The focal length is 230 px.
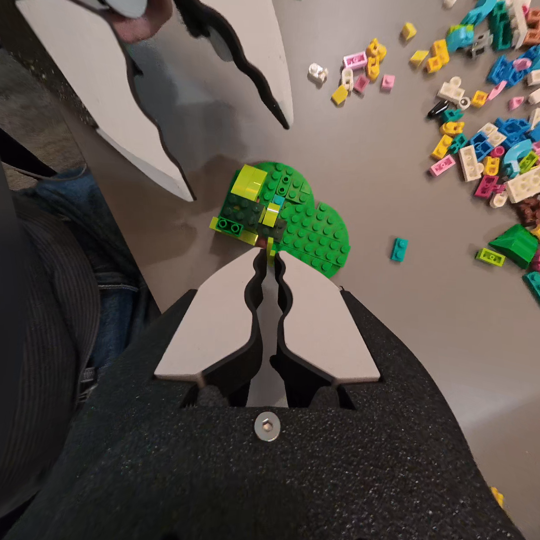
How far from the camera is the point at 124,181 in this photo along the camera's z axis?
17.0 cm

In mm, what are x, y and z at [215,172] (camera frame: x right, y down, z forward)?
(-41, -73, 170)

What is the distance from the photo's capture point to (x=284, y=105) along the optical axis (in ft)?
0.428

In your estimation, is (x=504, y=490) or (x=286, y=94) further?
(x=504, y=490)

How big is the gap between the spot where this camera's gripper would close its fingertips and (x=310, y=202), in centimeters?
5.2

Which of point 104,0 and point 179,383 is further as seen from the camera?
point 104,0

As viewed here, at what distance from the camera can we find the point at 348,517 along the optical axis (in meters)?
0.038

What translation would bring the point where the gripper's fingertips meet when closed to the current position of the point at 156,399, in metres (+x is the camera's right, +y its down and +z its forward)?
(-0.029, 0.043, -0.086)

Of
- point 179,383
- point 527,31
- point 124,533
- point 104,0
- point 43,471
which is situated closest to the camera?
point 124,533

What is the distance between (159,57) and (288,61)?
0.321 ft

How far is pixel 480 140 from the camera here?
0.537 feet

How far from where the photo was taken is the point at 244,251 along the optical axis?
169 mm

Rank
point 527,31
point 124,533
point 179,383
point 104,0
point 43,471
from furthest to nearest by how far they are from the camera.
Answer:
1. point 43,471
2. point 527,31
3. point 104,0
4. point 179,383
5. point 124,533

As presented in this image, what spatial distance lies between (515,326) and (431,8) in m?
0.243

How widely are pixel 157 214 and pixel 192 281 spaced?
5.7 cm

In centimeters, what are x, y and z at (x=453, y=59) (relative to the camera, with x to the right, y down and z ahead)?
(13.6, -15.6, 16.8)

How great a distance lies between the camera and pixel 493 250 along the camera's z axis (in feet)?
0.546

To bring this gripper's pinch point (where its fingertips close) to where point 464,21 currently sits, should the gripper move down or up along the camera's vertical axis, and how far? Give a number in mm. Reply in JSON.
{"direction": "up", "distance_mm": 171}

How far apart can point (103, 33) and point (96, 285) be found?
0.707 feet

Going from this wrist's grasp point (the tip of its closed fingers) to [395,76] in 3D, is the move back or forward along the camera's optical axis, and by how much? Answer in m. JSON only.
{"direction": "forward", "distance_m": 0.026}

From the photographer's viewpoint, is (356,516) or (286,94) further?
(286,94)

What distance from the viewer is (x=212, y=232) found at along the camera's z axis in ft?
0.556

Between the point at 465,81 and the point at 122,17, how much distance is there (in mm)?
227

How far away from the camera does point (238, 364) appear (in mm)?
68

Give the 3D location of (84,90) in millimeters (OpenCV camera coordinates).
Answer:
(-80, -78, 98)

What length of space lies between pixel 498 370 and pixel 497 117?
18.6 cm

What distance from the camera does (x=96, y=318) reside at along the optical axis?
0.227 m
